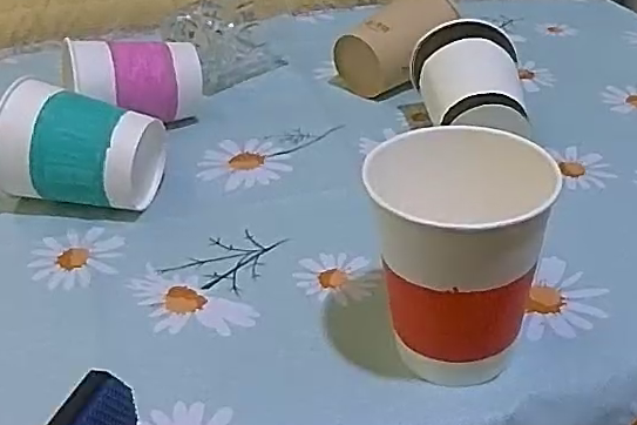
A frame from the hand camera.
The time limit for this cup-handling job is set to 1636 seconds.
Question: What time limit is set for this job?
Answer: 1636 seconds

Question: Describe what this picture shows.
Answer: Several paper cups, one standing upright and others lying on their sides, are on a light blue tablecloth printed with white daisies, with a clear, shiny object near the back and a dark blue piece at the bottom edge.

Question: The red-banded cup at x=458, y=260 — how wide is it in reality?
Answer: 61 millimetres.

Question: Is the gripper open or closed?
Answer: Can't tell from this view

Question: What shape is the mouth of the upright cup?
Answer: The mouth of the upright cup is round.

